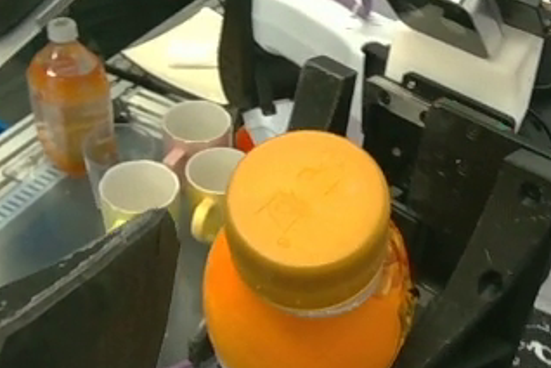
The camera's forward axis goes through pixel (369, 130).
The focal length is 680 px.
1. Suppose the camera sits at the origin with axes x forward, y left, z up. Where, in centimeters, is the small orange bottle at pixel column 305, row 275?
(15.2, 1.4, -3.2)
